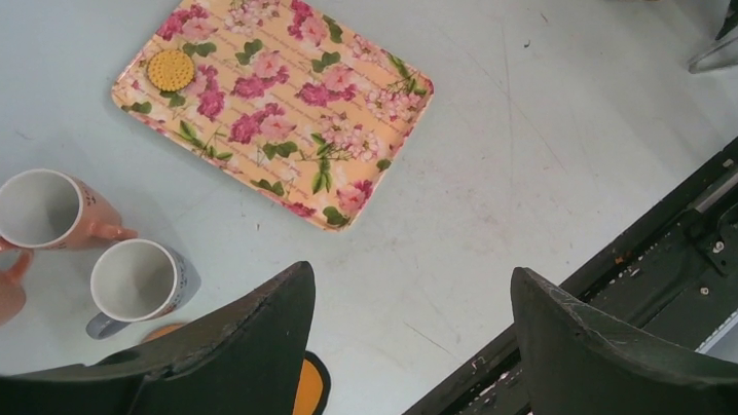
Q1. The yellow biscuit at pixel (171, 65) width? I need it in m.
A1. about 0.051 meters

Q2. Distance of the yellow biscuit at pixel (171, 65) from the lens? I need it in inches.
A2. about 19.0 inches

